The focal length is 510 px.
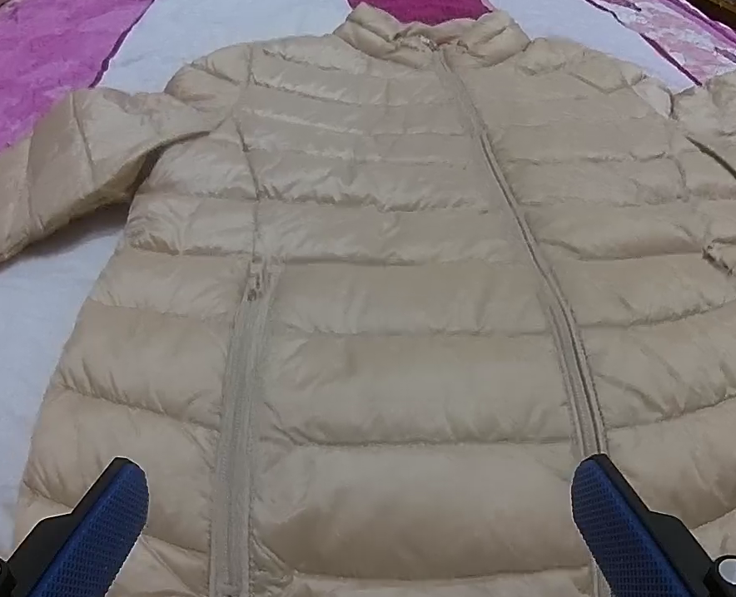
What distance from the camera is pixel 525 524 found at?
0.493ft

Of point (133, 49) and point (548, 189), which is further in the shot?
point (133, 49)

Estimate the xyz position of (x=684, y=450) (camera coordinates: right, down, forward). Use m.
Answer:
(0.123, 0.057, 0.165)

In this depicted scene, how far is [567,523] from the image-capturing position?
0.150 meters

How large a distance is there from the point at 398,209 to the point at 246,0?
20.14 inches

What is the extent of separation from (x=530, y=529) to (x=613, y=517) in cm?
7.3

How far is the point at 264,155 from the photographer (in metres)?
0.302

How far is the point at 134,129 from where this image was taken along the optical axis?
298 mm

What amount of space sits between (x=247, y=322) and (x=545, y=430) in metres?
0.127

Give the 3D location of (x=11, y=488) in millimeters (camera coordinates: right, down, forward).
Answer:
(-151, 79, 168)

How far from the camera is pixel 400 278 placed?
0.755 ft

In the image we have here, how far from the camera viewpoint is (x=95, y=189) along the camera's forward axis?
258 millimetres

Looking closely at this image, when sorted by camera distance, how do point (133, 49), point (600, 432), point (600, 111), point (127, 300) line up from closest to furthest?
point (600, 432) < point (127, 300) < point (600, 111) < point (133, 49)

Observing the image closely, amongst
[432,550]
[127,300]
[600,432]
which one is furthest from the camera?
[127,300]

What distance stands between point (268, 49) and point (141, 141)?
17.8 centimetres

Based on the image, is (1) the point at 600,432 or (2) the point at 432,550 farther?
(1) the point at 600,432

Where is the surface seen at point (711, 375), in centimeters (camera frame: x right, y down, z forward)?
(15.0, 3.2, 18.7)

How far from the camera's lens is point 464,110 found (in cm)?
36.0

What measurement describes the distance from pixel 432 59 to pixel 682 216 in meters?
0.259

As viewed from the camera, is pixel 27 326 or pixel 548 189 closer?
pixel 27 326

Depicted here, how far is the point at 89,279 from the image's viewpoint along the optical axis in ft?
0.821

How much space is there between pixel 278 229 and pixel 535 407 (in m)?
0.152

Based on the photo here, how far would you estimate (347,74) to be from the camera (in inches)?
15.54
